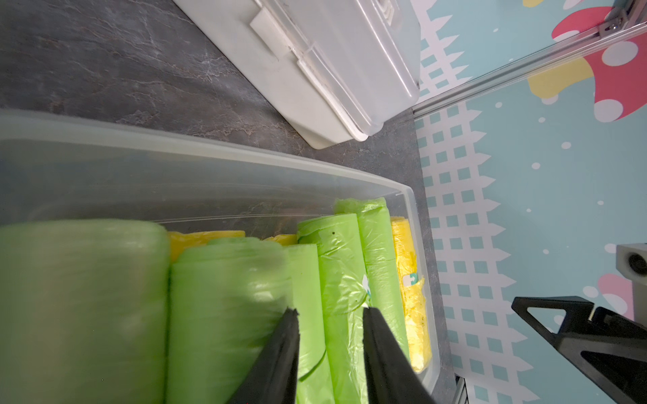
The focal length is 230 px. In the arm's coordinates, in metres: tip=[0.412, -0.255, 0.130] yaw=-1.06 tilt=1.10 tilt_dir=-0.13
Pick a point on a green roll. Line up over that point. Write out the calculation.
Green roll: at (84, 272)
Where the gripper would land: (206, 305)
Error right in the picture ≈ -0.074 m
Error up in the picture ≈ 0.019 m
Picture right, in the arm's axes = (cos(yaw), sin(yaw)) = (cos(-1.06), sin(-1.06)) = (0.489, -0.872)
Picture up, in the arm's axes = (-sin(yaw), cos(yaw)) = (0.872, 0.489)
Move = error right × picture right + error up × picture up = -0.074 × (0.489, -0.872) + 0.019 × (0.872, 0.489) = (-0.020, 0.074) m
Goal = tip + move = (0.412, -0.255) + (-0.020, 0.074) = (0.392, -0.181) m
Length of the move = √((-0.020)² + 0.074²) = 0.077 m
Lined up to begin with (within 0.02 m)? 0.077 ≥ 0.02, so no
